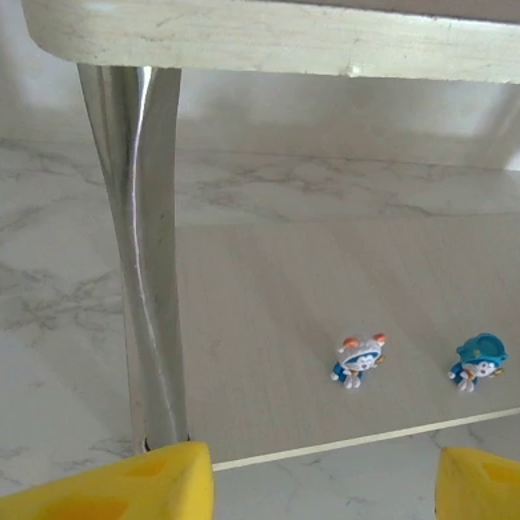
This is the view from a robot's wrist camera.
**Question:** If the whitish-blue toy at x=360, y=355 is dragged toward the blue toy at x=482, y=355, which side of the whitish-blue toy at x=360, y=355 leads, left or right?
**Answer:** right

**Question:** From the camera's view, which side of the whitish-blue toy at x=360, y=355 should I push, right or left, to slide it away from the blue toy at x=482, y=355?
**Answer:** right

